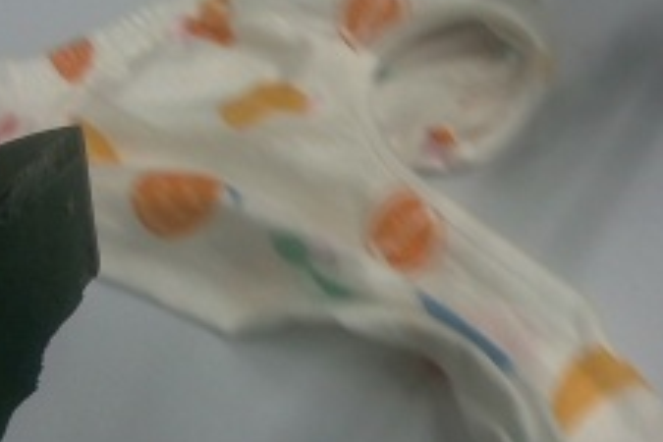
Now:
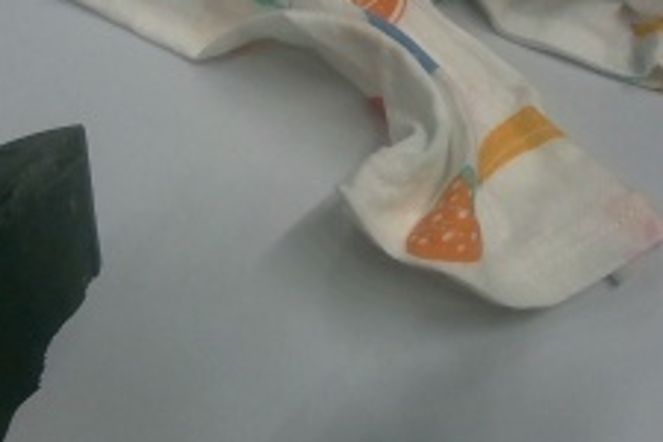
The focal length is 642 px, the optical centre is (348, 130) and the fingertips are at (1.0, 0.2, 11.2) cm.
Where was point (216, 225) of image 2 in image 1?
out of view
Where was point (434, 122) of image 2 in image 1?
[523, 435]
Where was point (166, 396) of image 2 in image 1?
out of view
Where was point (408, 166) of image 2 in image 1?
out of view
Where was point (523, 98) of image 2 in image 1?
[583, 329]
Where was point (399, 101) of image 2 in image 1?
[471, 390]
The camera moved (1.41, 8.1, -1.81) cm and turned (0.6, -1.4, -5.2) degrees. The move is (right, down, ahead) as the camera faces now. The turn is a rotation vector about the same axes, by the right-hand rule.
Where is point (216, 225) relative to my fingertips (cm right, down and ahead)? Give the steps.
Match in image 1: out of view, so can't triangulate
Estimated depth ~ 17.4 cm
Right of the camera = (x - centre x) * depth / focal length = (216 - 348) * 17.4 / 642 = -3.6 cm
Down from the camera = (y - centre y) * depth / focal length = (225 - 130) * 17.4 / 642 = 2.6 cm
From the fingertips = (right, down, depth) - fingertips = (-3.6, 2.6, 17.4) - (1.0, 0.2, 11.2) = (-4.6, 2.4, 6.2) cm
If I closed now, would that point be between the fingertips? no
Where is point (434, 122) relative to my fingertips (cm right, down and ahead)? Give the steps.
Match in image 1: (523, 435)
Lens distortion: small
Corrected for the turn = (523, 435) rotated by (-0.6, 1.4, 5.2) degrees = (512, 461)
Shift in y = 461 - 122 = 339 px
Pixels from centre = 461 - 130 = 331 px
Depth = (focal length * move down - pixels from centre * move ahead) / shift = (642 * 8.1 - 331 * (-1.81)) / 339 = (5200.2 - (-599.11)) / 339 = 5799.31 / 339 = 17.1 cm
Right of the camera = (x - centre x) * depth / focal length = (434 - 348) * 17.1 / 642 = 2.3 cm
Down from the camera = (y - centre y) * depth / focal length = (122 - 130) * 17.1 / 642 = -0.2 cm
From the fingertips = (right, down, depth) - fingertips = (2.3, -0.2, 17.1) - (1.0, 0.2, 11.2) = (1.3, -0.4, 5.9) cm
If I closed now, would that point be between the fingertips? no
